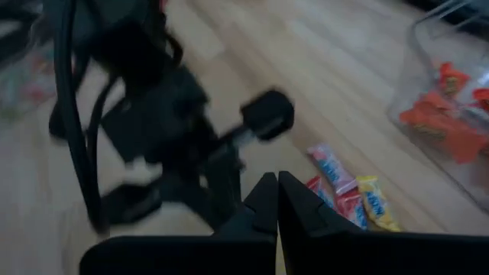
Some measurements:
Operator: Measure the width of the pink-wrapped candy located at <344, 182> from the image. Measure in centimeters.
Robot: 2 cm
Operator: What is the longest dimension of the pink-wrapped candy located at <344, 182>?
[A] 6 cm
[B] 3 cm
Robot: A
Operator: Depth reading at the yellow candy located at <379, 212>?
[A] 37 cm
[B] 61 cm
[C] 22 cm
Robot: C
